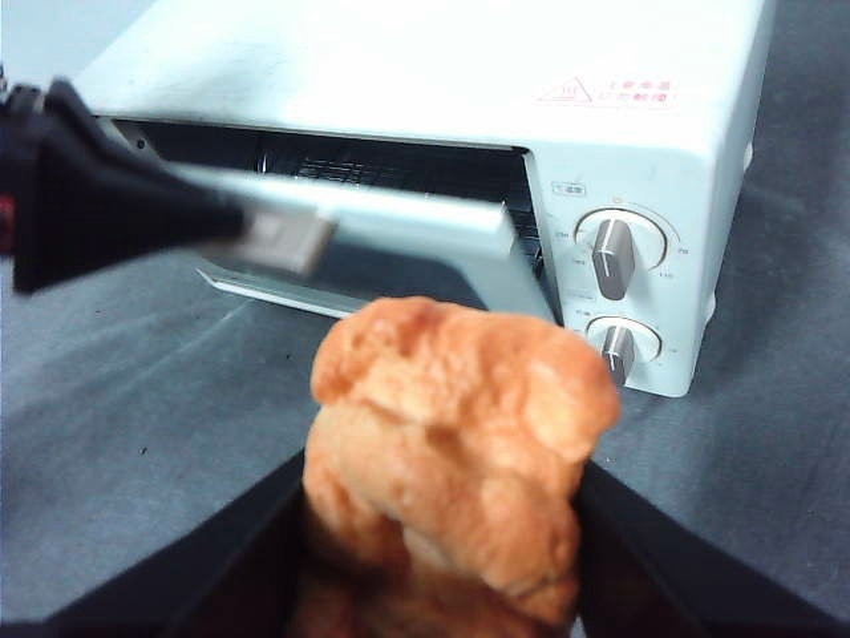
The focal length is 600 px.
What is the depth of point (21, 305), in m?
0.596
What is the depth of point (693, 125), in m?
0.200
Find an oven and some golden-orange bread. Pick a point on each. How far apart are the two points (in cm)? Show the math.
Oven: at (438, 68), depth ≈ 25.9 cm
Golden-orange bread: at (458, 439), depth ≈ 9.5 cm
Gap in the image plane ≈ 12.7 cm
Depth gap = 25.9 - 9.5 = 16.4 cm
Distance = √(gap in the image plane² + depth gap²) = √(12.7² + 16.4²) = 20.7 cm
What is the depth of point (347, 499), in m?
0.095
